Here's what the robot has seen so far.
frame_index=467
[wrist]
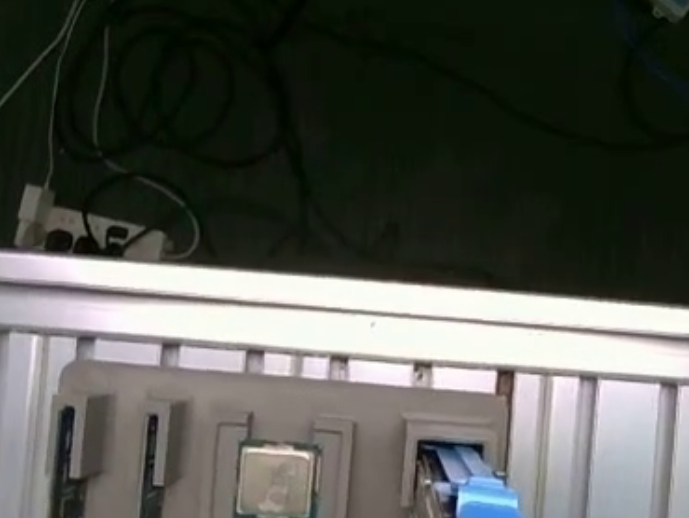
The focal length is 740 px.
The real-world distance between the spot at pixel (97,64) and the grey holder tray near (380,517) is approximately 4 ft.
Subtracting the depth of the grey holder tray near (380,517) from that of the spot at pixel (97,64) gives 3 ft.
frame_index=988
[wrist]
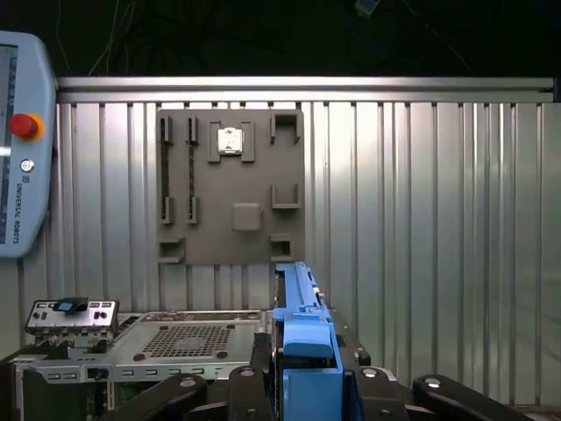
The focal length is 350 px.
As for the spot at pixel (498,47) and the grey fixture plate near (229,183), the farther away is the spot at pixel (498,47).
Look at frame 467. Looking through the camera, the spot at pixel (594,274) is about 4 ft away.
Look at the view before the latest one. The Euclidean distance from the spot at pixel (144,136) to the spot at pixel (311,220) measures 1 ft.
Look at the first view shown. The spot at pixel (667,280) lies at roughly 4 ft from the camera.
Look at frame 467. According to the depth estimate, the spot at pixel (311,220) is 4 ft from the camera.
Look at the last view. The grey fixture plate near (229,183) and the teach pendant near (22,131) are 1 ft apart.
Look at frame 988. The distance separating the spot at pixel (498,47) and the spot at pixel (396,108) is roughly 4 ft.
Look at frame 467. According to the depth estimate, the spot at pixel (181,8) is 4 ft from the camera.
